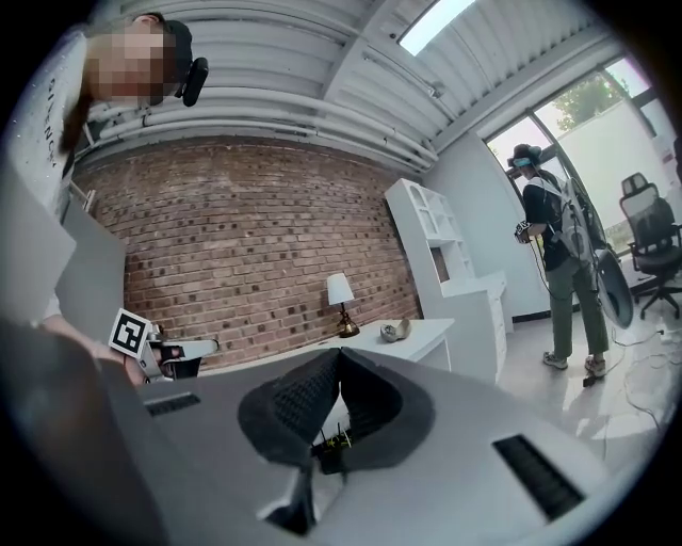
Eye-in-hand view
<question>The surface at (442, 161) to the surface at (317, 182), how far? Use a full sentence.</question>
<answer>As the crow flies, the surface at (442, 161) to the surface at (317, 182) is 204.4 cm.</answer>
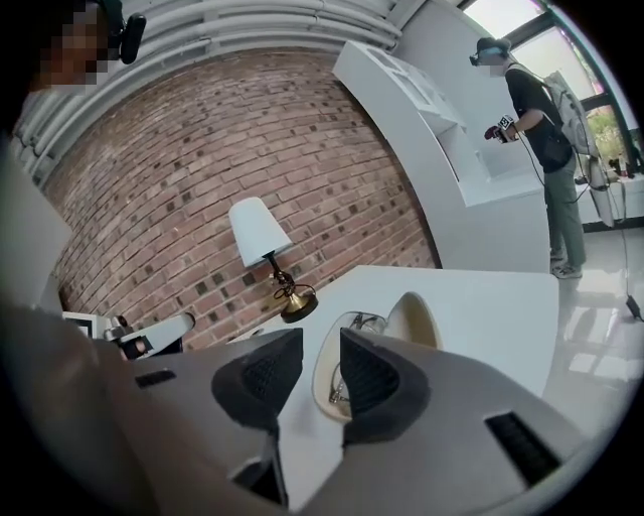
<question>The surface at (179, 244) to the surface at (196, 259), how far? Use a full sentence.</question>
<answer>As the crow flies, the surface at (179, 244) to the surface at (196, 259) is 9.5 cm.</answer>
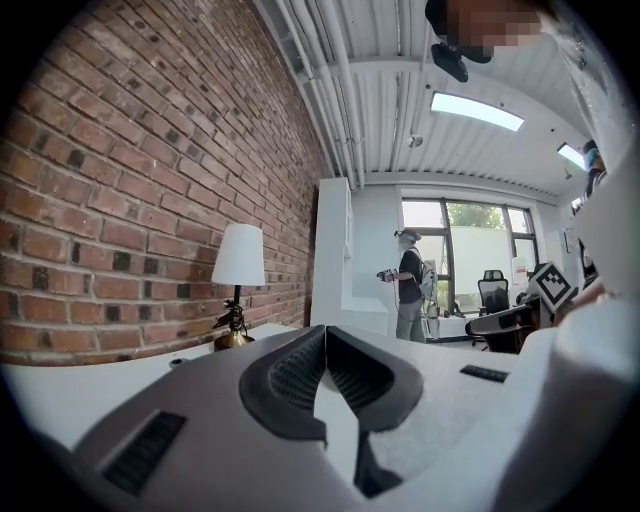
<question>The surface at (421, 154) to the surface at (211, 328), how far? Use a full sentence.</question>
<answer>As the crow flies, the surface at (421, 154) to the surface at (211, 328) is 300.9 cm.</answer>
